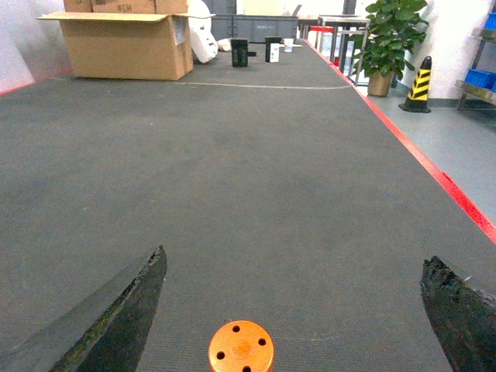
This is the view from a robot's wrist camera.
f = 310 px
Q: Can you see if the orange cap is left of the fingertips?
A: Yep
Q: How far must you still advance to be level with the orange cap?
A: 5.6 cm
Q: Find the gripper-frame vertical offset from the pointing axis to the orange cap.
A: Down: 13.7 cm
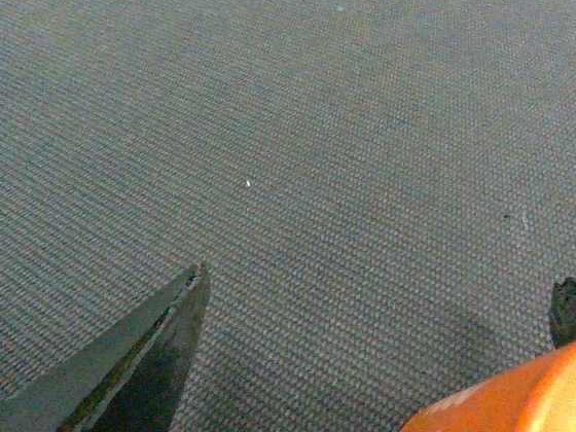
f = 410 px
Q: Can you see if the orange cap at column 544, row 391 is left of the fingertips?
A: Nope
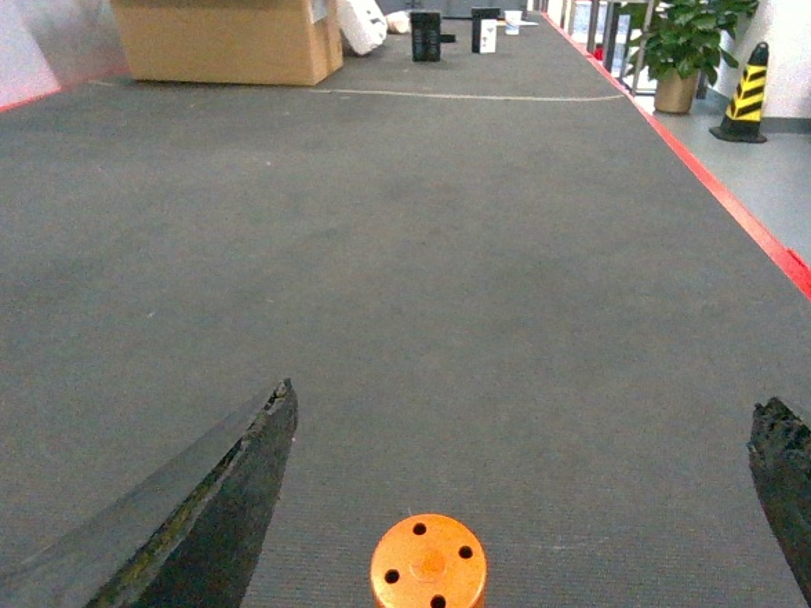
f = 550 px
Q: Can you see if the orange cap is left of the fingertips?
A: Yep
